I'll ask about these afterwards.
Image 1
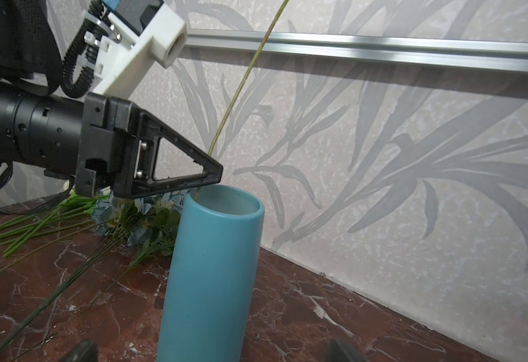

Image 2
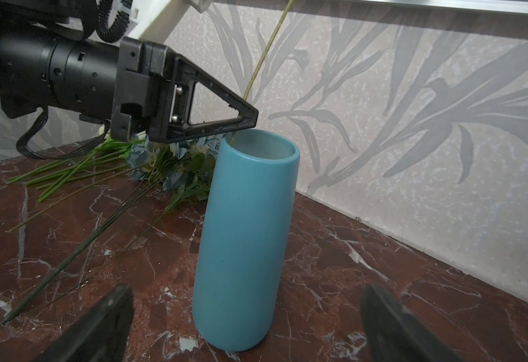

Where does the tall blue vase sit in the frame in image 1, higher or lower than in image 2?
lower
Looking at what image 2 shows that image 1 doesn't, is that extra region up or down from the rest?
down
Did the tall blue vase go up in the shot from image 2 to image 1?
no
